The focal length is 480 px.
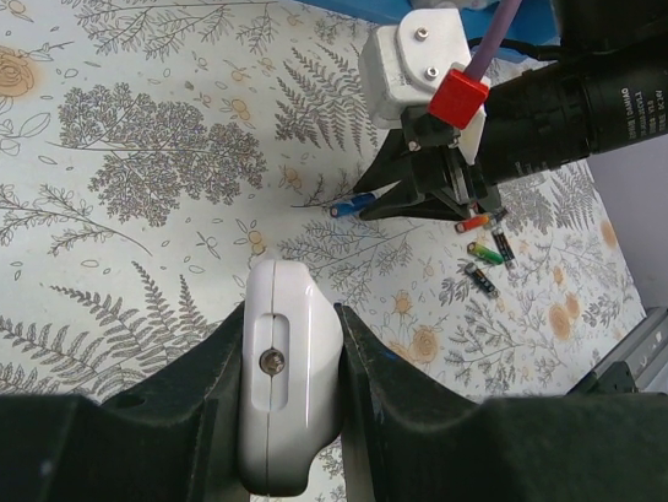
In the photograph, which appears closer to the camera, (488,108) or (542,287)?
(488,108)

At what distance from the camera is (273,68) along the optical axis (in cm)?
36.4

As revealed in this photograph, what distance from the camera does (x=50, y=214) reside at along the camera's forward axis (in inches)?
9.39

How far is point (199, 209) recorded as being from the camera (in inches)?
11.54

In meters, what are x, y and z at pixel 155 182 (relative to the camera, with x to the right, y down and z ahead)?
(-0.106, -0.041, 0.279)

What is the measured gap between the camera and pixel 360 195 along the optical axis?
0.38 metres

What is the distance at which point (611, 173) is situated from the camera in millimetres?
707

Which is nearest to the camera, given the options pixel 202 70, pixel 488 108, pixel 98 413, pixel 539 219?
pixel 98 413

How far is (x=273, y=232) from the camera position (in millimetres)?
325

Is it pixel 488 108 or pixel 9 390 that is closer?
pixel 9 390

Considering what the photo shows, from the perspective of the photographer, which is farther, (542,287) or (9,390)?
(542,287)

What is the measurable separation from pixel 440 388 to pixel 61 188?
0.24 meters

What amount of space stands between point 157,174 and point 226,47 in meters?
0.12

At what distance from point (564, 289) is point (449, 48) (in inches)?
16.62

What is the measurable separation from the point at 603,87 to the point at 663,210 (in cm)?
53.6

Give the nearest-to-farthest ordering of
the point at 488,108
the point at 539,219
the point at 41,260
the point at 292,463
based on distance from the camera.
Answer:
the point at 292,463 < the point at 41,260 < the point at 488,108 < the point at 539,219

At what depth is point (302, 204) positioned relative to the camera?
1.136 ft

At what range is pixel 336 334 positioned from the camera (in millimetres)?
101

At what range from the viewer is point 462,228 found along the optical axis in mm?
453

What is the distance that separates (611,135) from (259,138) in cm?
21.3

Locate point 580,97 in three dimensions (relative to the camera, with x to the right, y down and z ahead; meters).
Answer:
(0.127, -0.079, 0.256)

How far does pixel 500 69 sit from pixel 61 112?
51.8 cm

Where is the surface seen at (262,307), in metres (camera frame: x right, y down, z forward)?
(-0.015, 0.012, 0.097)
